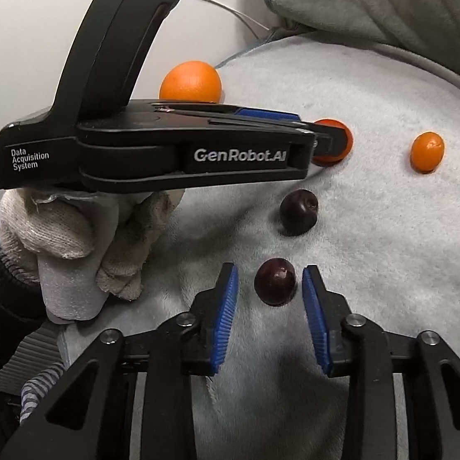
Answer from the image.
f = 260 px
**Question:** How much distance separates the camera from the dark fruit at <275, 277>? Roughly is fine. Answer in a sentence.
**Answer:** Its depth is about 5 inches.

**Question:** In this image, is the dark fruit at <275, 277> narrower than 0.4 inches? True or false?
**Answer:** false

